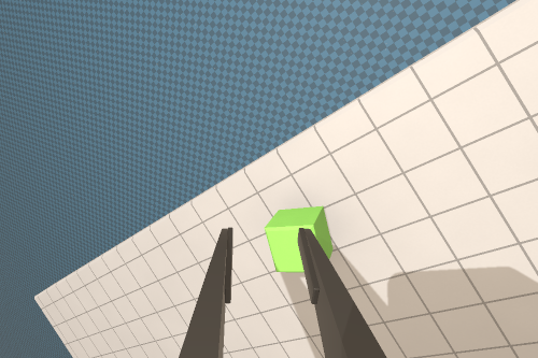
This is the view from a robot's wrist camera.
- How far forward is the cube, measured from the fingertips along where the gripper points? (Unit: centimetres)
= 1.0
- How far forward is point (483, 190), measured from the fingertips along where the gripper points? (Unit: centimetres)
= 0.6
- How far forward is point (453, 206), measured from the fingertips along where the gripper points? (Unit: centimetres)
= 0.8
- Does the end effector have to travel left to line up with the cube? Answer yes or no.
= no
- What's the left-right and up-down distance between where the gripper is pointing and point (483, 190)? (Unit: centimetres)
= 8.8 to the right, 1.9 up
